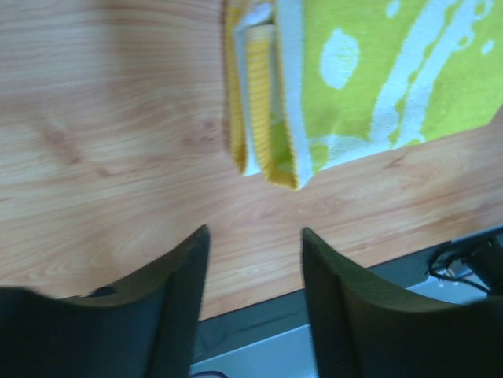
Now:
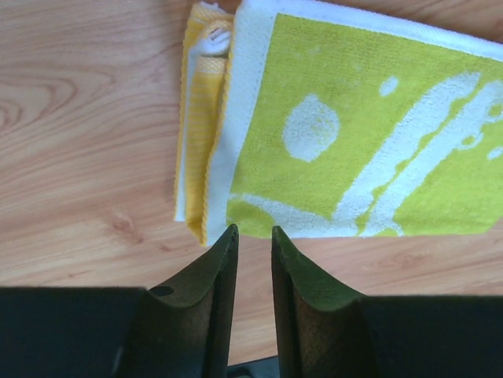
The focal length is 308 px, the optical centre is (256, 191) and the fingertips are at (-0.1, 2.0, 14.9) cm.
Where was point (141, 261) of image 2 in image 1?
[72, 188]
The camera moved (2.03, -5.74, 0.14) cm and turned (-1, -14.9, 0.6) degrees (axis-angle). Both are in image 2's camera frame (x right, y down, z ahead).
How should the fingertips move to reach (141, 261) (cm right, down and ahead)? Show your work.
In image 1: (72, 188)
Lens distortion: small
With the camera's turn undone = (72, 188) rotated by (1, 14.9, -0.6) degrees = (168, 185)
Disparity in y = 185 - 261 = -76 px
Pixels from centre = 185 - 191 = -6 px
Depth = (focal length * move down - pixels from centre * move ahead) / disparity = (308 * (-5.74) - (-6) * 0.14) / (-76) = (-1767.92 - (-0.84)) / (-76) = -1767.08 / (-76) = 23.3 cm
Right of the camera = (x - centre x) * depth / focal length = (141 - 256) * 23.3 / 308 = -8.7 cm
Down from the camera = (y - centre y) * depth / focal length = (261 - 191) * 23.3 / 308 = 5.3 cm
Offset = (right, down, depth) - fingertips = (-8.7, 5.3, 23.3) - (-0.1, 2.0, 14.9) = (-8.6, 3.3, 8.4) cm
Between the fingers? no
